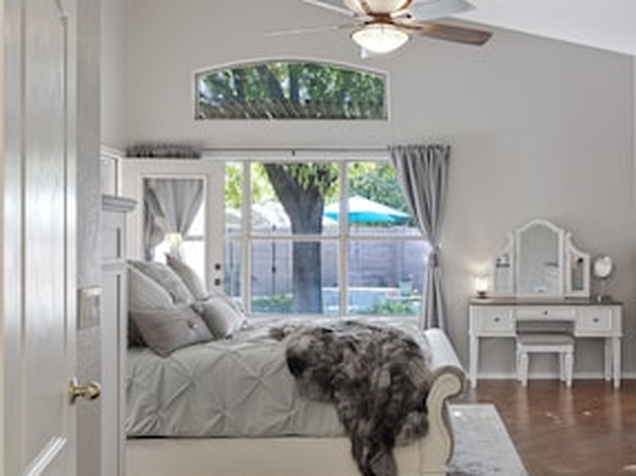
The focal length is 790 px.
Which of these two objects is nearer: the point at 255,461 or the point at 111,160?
the point at 255,461

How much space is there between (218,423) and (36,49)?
2.51 metres

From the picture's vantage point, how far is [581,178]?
22.7ft

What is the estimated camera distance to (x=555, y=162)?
22.8 feet

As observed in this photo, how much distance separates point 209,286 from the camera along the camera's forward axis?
7.15 metres

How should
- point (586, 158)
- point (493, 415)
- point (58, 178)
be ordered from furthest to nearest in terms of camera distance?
point (586, 158), point (493, 415), point (58, 178)

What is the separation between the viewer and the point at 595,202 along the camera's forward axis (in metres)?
6.89

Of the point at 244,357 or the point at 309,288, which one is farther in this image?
the point at 309,288

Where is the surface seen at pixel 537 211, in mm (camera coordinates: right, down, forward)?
(1981, -240, 6968)

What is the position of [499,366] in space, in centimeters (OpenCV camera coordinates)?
(162, 114, 691)

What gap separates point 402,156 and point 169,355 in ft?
12.1

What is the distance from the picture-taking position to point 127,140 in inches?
289

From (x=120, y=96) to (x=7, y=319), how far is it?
609 cm

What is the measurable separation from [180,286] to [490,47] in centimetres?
384

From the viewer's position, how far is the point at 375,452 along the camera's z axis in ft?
12.1

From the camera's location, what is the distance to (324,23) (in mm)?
7377

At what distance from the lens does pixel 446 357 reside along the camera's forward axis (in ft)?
13.0

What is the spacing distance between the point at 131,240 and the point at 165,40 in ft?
6.03

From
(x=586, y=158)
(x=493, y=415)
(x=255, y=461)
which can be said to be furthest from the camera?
(x=586, y=158)

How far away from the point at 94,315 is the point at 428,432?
1805mm

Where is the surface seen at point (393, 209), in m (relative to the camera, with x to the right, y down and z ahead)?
(0.70, -0.26, 7.24)

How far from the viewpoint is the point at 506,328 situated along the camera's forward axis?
6626 millimetres

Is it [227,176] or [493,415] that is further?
[227,176]
